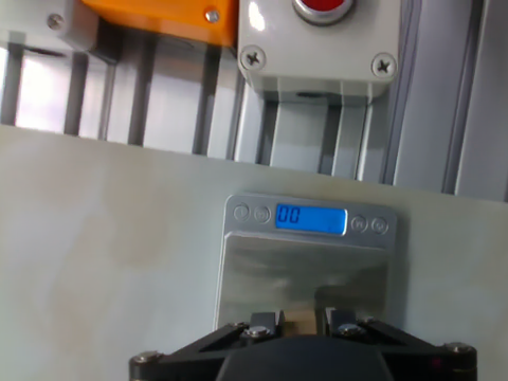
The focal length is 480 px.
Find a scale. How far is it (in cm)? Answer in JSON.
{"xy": [307, 248], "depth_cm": 28.3}
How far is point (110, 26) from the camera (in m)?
0.27
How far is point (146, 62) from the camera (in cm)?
29.3
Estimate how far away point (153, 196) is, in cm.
29.3
